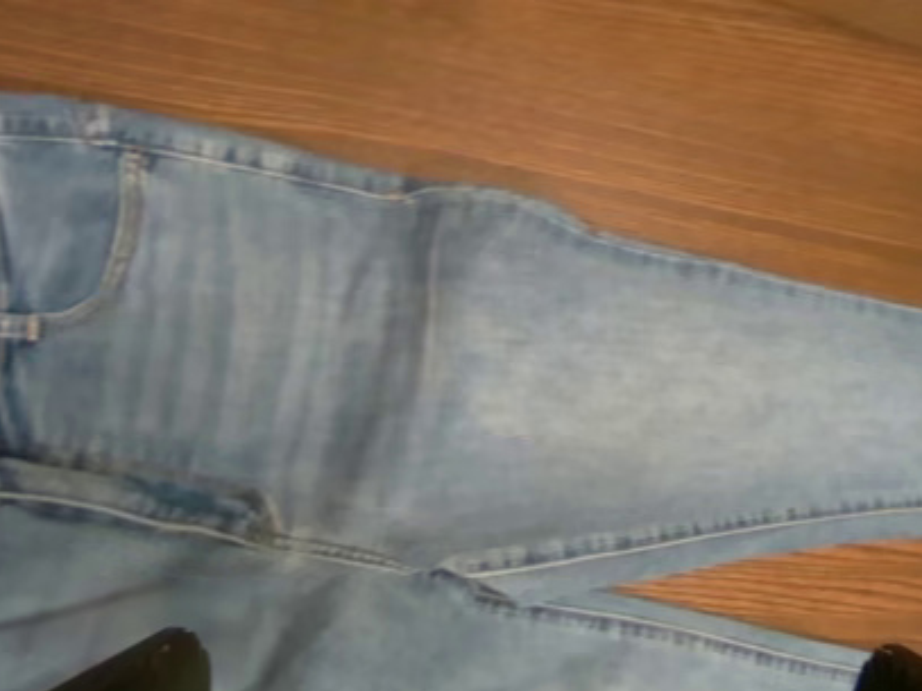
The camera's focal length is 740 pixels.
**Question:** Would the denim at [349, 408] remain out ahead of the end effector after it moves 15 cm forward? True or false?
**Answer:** True.

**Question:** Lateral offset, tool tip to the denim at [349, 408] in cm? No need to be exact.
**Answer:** Left by 11 cm.

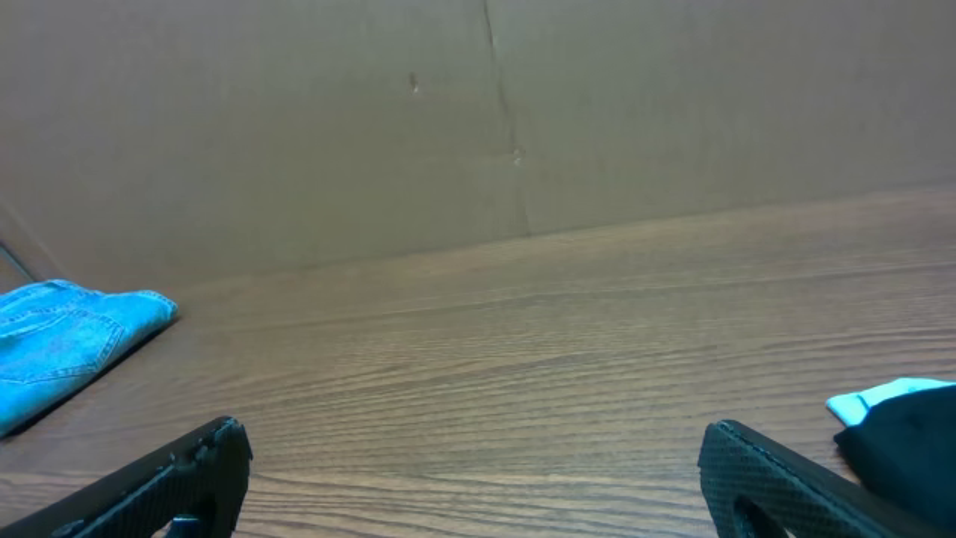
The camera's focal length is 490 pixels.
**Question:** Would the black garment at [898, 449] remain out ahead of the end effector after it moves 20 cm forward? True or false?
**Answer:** False.

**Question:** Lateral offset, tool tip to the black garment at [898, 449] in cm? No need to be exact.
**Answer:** Right by 21 cm.

